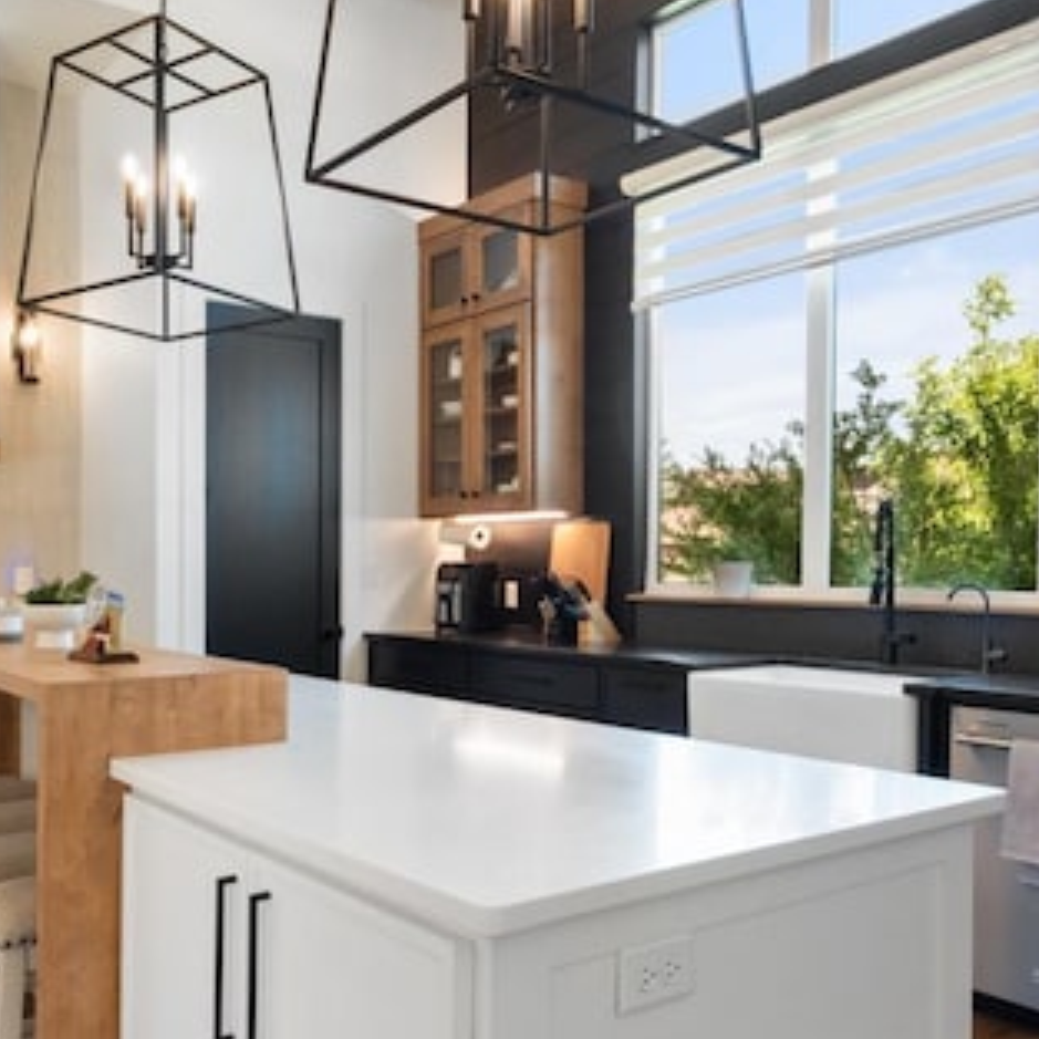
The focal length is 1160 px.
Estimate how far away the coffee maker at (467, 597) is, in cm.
536.1
